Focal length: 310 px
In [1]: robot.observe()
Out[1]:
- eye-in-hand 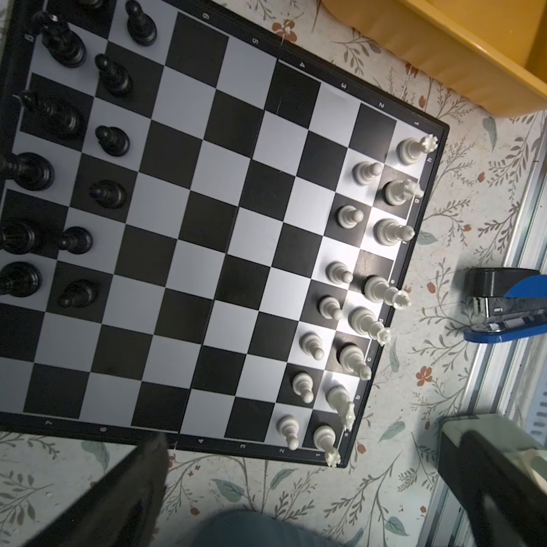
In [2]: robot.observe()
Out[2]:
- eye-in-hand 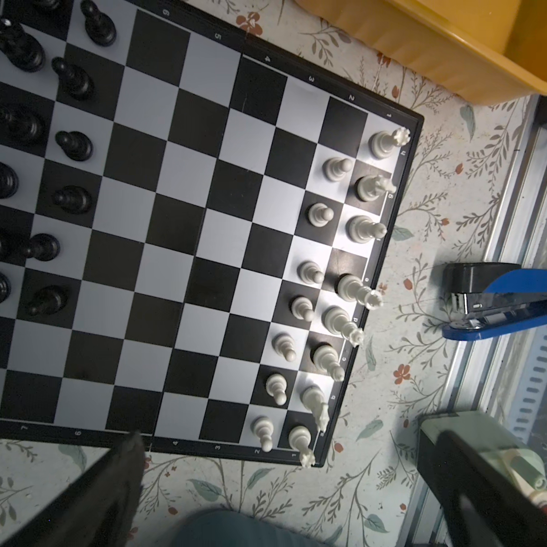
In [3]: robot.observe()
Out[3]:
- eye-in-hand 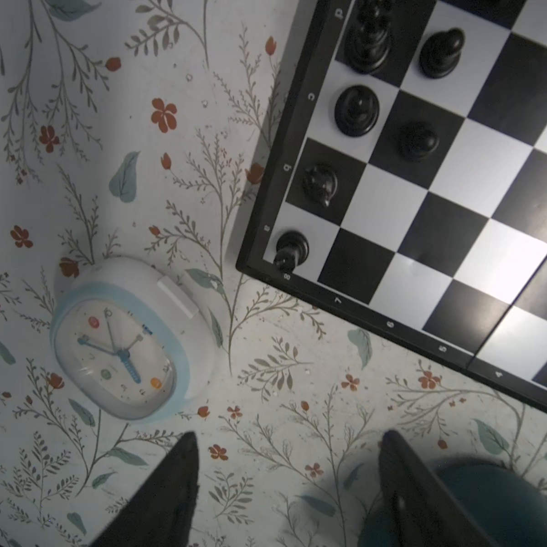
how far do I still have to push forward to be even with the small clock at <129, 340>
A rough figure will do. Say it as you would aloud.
Ten centimetres
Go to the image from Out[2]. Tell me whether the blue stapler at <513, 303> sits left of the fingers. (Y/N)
N
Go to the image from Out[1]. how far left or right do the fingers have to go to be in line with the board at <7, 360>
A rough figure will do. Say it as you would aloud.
Nineteen centimetres to the left
